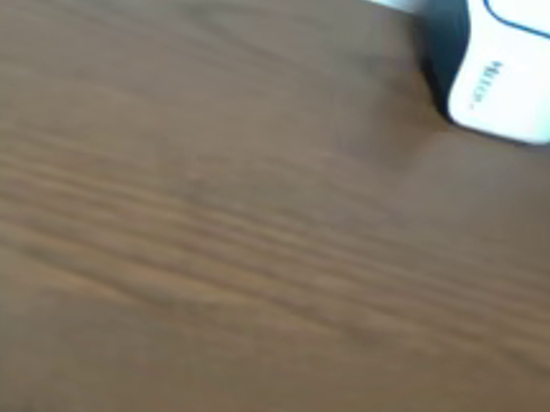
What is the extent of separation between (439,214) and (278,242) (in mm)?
103

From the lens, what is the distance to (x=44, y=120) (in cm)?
37.5

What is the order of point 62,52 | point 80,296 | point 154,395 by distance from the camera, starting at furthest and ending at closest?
1. point 62,52
2. point 80,296
3. point 154,395

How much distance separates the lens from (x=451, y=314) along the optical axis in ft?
1.211

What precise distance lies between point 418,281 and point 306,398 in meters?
0.101

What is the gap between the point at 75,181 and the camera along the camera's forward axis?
1.157ft

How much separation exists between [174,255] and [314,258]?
0.212 feet

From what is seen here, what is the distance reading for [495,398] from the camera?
0.336m

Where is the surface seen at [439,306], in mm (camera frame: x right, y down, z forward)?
(75, 46, 370)

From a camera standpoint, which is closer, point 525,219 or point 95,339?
point 95,339

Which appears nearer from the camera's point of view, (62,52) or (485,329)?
(485,329)

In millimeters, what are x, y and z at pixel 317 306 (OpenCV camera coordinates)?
(18, 42, 343)

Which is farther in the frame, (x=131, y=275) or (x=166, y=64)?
(x=166, y=64)

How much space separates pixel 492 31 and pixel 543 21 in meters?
0.044

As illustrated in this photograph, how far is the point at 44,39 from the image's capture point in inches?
16.70

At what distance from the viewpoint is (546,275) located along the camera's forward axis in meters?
0.419

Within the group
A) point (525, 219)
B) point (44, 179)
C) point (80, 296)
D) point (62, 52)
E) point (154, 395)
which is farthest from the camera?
point (525, 219)

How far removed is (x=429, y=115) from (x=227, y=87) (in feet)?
0.431

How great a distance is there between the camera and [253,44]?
1.622 feet

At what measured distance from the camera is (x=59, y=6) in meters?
0.452

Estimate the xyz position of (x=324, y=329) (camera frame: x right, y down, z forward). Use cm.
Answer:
(2.1, 5.1, 33.5)

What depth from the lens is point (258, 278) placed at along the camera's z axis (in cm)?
34.5

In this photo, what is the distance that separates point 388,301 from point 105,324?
0.127 meters
